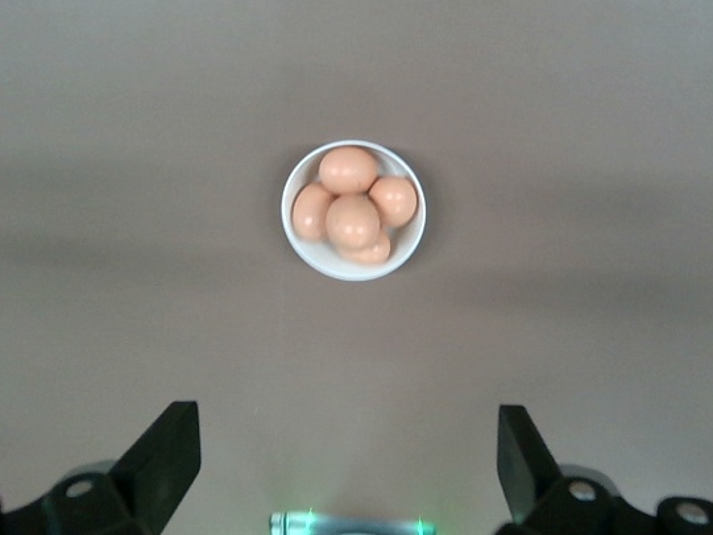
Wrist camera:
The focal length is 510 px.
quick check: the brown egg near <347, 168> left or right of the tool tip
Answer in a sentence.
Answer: In the photo, the brown egg near <347, 168> is found to the left of the gripper.
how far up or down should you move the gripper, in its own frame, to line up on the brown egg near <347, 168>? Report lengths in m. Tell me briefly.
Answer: Shift 0.080m up.
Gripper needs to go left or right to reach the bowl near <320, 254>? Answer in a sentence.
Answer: Compared with the jaws, the bowl near <320, 254> is off to the left.
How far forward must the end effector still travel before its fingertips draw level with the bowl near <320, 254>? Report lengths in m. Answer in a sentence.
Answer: The approach depth from the fingertips to the bowl near <320, 254> is about 0.282m.
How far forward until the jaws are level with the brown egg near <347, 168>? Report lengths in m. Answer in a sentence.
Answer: The gripper's remaining advance to be level with the brown egg near <347, 168> is 0.254m.
